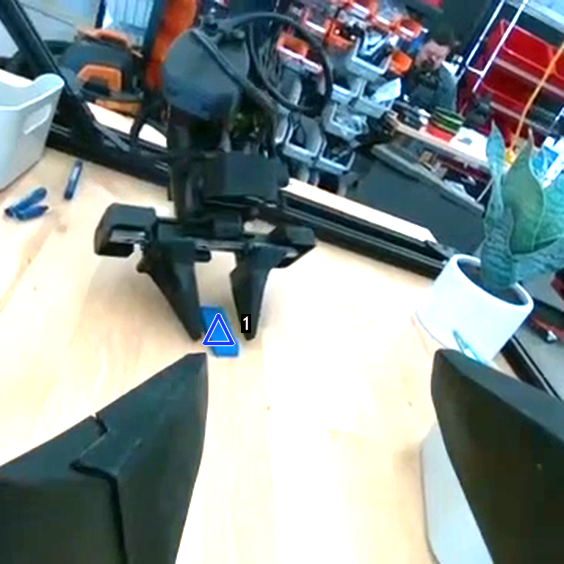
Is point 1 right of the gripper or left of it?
left

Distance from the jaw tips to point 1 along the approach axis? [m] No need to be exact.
approximately 0.27 m

